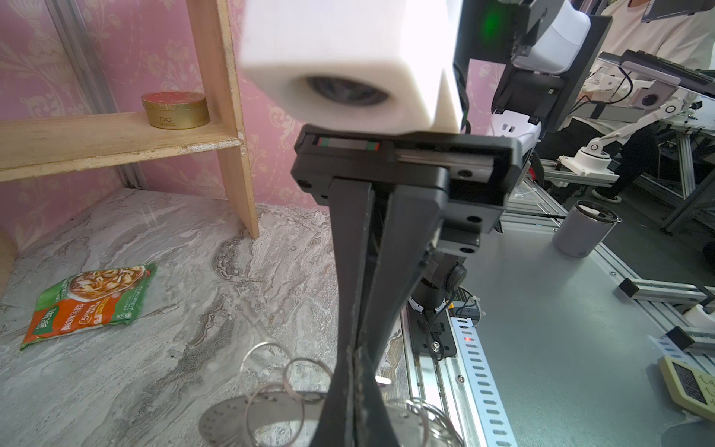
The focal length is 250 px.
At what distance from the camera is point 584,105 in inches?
21.51

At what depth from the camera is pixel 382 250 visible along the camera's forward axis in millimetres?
100

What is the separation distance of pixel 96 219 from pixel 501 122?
0.822m

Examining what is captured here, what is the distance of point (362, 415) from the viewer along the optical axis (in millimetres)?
65

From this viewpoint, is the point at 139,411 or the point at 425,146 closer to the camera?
the point at 425,146

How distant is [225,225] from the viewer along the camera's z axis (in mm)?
588

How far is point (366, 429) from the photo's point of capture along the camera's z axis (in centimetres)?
6.1

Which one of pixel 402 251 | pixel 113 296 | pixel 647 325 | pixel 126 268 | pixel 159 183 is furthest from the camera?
pixel 159 183

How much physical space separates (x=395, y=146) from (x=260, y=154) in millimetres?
632

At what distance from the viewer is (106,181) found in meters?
0.642

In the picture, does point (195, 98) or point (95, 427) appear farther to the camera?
point (195, 98)

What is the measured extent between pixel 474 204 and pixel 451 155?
0.078ft

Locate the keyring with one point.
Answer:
(275, 414)

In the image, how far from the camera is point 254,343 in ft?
1.260

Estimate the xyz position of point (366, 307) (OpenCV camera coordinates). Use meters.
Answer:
(0.005, 0.034, 0.102)

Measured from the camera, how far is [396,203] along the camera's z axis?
3.94 inches

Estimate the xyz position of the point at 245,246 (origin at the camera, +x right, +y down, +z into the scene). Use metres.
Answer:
(-0.236, 0.054, 0.543)

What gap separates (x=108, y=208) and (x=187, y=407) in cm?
52.6
